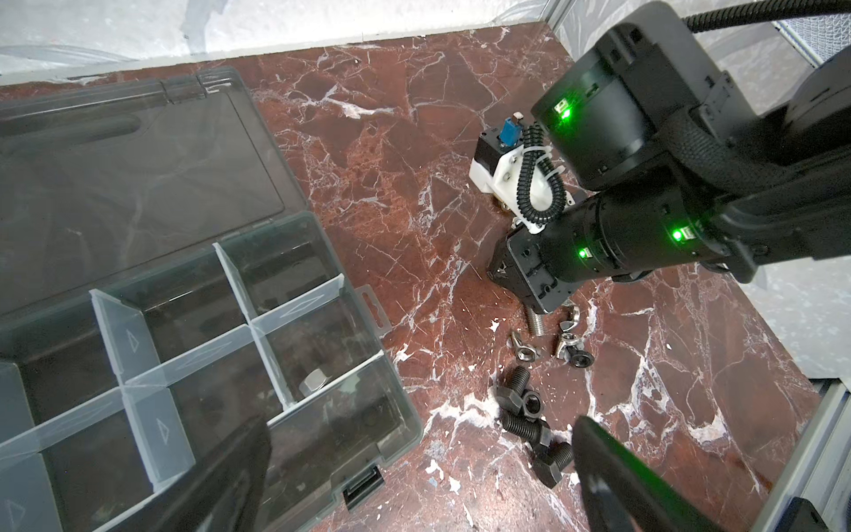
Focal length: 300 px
Do you need to move left to be aligned with the open grey divided case @ (384, 365)?
Yes.
